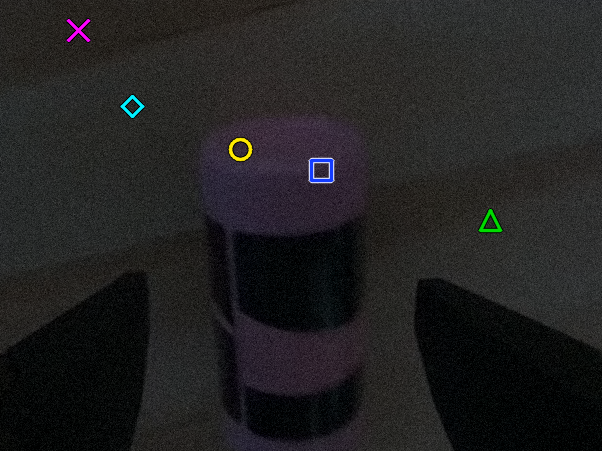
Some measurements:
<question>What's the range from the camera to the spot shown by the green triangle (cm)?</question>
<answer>Relative to the camera, the spot shown by the green triangle sits at a depth of 16.1 cm.</answer>
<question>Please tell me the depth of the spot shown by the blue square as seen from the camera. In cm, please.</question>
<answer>From the viewpoint of this photo, the spot shown by the blue square is 11.6 cm away.</answer>
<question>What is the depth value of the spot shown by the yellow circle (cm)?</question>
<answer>The depth of the spot shown by the yellow circle is 12.1 cm.</answer>
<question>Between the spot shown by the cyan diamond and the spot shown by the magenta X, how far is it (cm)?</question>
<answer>A string stretched from the spot shown by the magenta X to the spot shown by the cyan diamond would measure 2.0 cm.</answer>
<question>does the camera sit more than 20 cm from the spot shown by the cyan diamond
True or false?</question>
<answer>False</answer>
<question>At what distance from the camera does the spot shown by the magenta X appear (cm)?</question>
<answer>Seen from the camera, the spot shown by the magenta X lies at a depth of 12.6 cm.</answer>
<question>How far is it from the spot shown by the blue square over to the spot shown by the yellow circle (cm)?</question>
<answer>The estimated distance from the spot shown by the yellow circle to the spot shown by the blue square is 1.7 cm.</answer>
